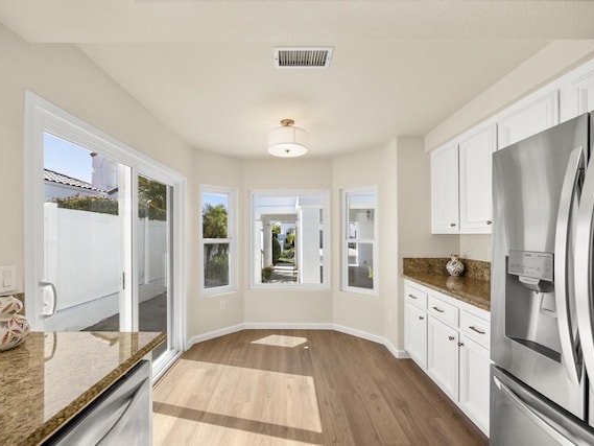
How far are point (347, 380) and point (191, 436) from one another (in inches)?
56.3

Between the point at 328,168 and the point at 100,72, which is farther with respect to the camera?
the point at 328,168

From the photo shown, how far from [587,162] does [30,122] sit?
7.42ft

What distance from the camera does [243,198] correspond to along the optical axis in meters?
4.49

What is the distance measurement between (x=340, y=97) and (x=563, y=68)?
4.37 ft

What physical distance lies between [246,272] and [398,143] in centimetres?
256

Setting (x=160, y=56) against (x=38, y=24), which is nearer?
(x=38, y=24)

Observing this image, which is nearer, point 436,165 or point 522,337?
point 522,337

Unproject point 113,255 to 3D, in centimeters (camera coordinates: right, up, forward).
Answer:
(-137, -24, 236)

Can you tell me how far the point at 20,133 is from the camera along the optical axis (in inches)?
55.7

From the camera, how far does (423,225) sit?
3.58m

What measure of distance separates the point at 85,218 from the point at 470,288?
2846 millimetres

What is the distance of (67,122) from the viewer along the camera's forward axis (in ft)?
5.69

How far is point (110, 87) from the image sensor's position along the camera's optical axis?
7.05 ft

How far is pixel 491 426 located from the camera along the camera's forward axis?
1611mm

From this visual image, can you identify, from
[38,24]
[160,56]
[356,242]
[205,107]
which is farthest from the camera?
[356,242]

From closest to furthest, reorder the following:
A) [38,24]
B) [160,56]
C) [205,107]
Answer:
1. [38,24]
2. [160,56]
3. [205,107]

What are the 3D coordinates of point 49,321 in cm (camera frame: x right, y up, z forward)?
(-139, -55, 176)

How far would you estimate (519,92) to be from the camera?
211cm

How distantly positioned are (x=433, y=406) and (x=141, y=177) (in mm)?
3075

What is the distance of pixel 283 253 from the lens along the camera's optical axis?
4726 millimetres

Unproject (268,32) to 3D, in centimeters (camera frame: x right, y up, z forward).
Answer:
(-12, 81, 137)

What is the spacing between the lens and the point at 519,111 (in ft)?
7.19
